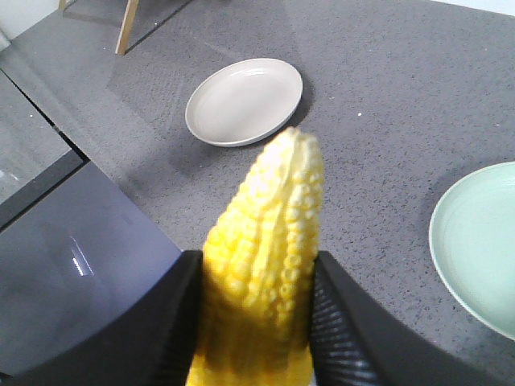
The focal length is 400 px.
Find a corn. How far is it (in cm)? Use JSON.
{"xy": [261, 244], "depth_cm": 10.3}
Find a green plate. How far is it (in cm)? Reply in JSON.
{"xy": [472, 220], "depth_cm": 43.0}
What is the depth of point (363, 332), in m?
0.075
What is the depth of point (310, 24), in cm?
75.8
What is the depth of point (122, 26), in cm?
91.3
